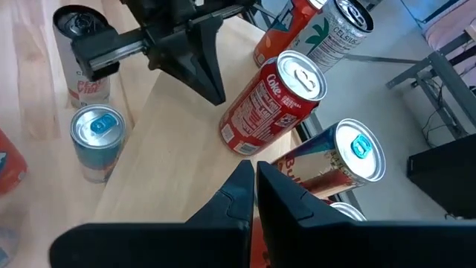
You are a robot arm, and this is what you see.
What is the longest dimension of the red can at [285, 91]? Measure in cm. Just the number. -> 12.5
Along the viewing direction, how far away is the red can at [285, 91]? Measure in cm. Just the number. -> 19.8
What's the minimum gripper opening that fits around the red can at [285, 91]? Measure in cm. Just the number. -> 5.9
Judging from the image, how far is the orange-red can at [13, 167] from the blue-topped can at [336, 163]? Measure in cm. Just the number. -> 34.5
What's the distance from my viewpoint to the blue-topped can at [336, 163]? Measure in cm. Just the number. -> 17.3
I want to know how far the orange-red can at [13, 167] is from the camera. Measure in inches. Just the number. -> 10.8
